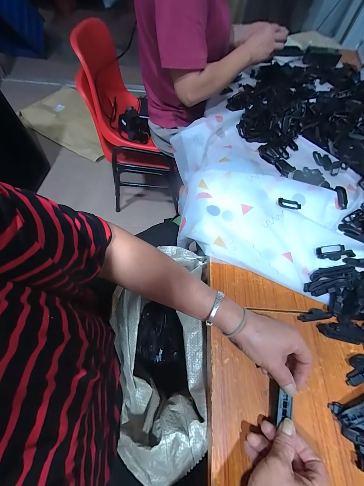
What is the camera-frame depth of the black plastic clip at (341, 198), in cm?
48.9
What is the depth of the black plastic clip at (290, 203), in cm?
47.8
